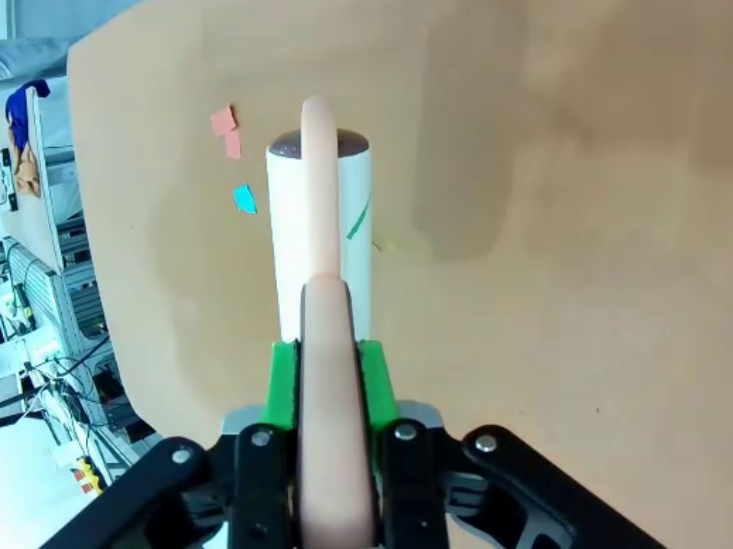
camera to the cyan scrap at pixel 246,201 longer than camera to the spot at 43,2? Nope.
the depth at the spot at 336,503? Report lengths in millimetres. Approximately 103 mm.
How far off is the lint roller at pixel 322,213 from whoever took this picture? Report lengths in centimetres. About 17.0 cm from the camera.
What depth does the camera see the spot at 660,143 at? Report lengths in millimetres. I'd estimate 196 mm.
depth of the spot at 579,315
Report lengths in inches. Its depth is about 9.7 in.
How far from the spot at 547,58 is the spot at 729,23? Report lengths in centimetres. The distance is about 9.1 cm.
